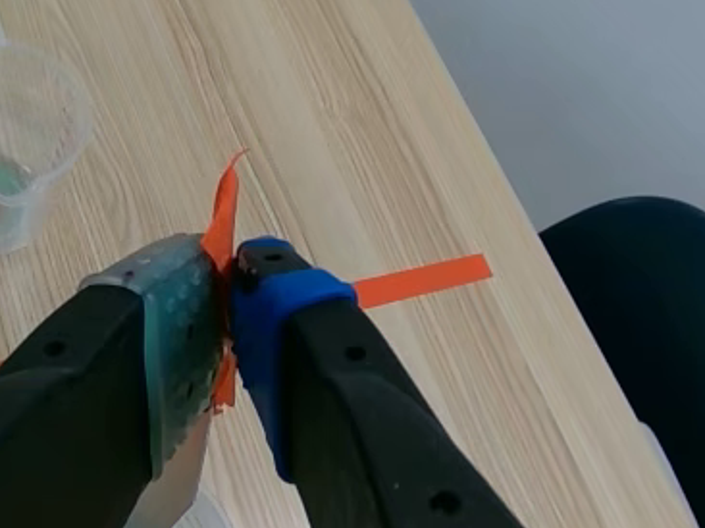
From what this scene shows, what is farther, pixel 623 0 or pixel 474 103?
pixel 474 103

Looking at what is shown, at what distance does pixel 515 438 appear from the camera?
50.5 centimetres

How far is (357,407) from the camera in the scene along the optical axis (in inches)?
3.14

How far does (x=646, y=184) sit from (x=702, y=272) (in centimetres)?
69.5

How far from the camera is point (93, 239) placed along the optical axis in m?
0.43

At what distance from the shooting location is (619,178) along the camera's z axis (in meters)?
1.23

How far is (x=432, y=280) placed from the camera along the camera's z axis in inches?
20.99

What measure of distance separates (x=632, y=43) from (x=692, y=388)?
60.1cm

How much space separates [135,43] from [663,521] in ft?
1.60

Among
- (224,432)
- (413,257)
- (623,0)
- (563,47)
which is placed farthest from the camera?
(563,47)

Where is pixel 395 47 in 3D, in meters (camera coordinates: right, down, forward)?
(0.036, -0.181, 0.631)

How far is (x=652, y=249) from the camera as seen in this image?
592 millimetres

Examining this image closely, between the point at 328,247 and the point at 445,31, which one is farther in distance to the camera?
the point at 445,31

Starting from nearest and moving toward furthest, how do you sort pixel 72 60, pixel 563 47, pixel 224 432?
pixel 224 432 < pixel 72 60 < pixel 563 47

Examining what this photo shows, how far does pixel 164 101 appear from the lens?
1.644ft

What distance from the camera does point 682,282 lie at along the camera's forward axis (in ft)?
1.90

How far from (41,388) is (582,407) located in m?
0.51

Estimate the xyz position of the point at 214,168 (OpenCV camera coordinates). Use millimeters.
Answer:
(-91, -63, 494)

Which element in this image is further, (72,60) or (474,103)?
(474,103)

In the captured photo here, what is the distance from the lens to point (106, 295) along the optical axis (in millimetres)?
100

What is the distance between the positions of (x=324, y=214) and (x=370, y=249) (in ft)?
0.13

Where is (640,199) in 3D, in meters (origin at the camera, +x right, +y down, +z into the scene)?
(0.225, -0.051, 0.606)

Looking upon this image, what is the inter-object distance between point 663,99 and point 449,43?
1.022ft
